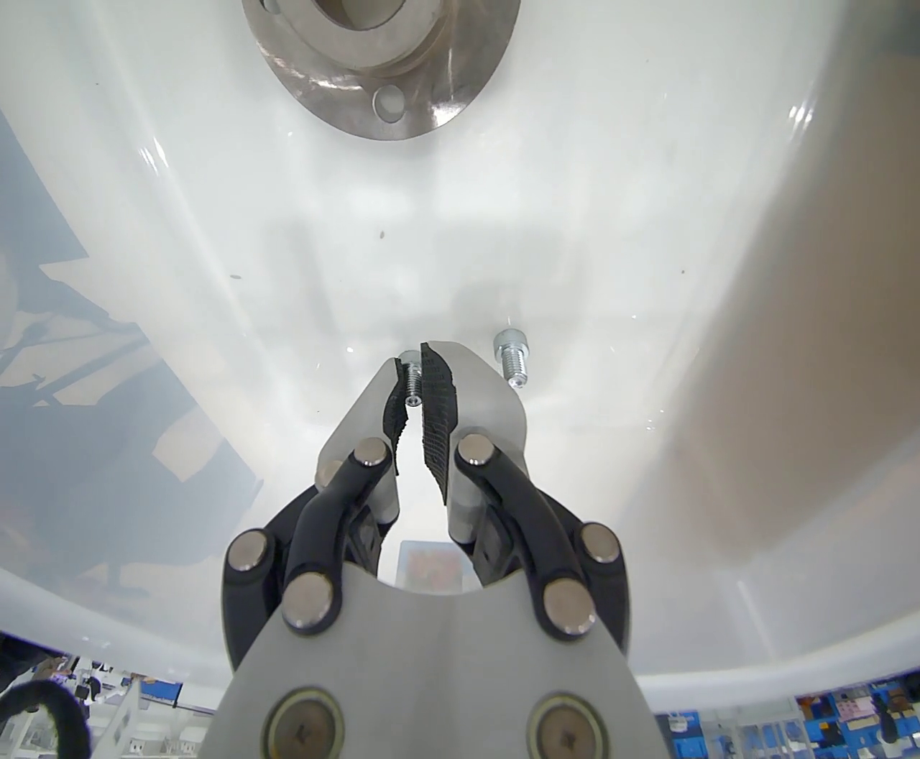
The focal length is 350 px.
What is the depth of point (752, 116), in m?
0.076
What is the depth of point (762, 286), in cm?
9.8
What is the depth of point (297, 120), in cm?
8.6
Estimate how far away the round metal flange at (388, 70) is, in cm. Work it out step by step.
True size ≈ 4.9 cm
Edge pixels: (272, 70), (494, 70)
Apparent size = 494 - 272 = 222 px
Distance = focal length * true size / apparent size = 350 * 4.9 / 222 = 7.7 cm
